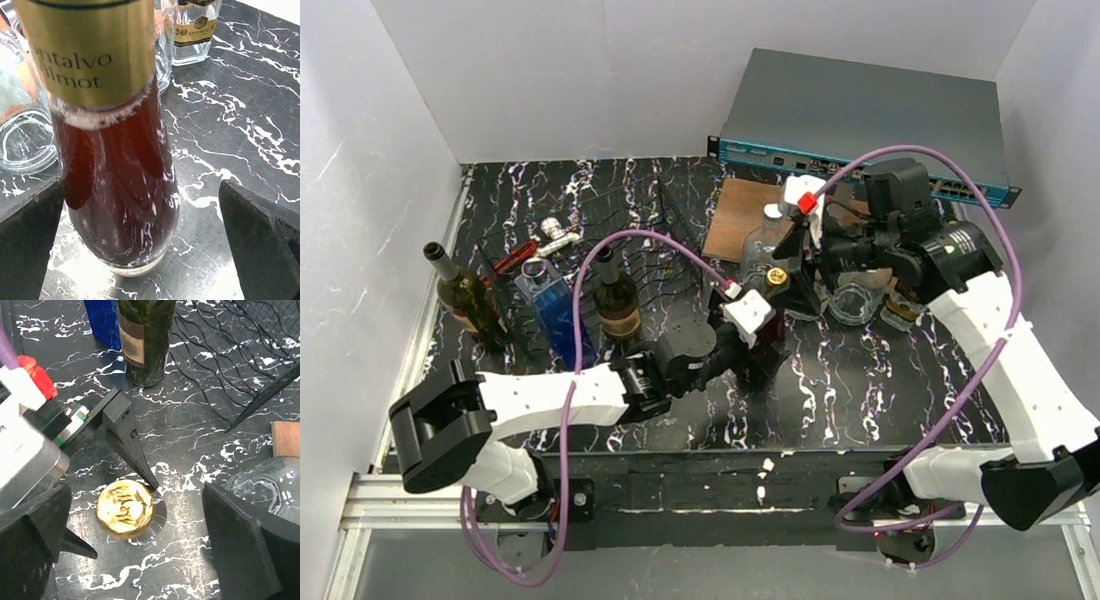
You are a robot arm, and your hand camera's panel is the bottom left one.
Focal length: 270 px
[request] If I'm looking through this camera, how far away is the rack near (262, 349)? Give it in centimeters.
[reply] 52.0 cm.
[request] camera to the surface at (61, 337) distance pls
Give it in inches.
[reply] 20.3 in.
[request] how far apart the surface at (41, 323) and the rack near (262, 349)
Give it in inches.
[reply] 17.0 in.
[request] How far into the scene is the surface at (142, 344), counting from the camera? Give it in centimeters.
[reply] 36.3 cm.
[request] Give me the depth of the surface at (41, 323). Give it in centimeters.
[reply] 52.3 cm.
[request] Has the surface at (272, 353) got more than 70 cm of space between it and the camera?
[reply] No.
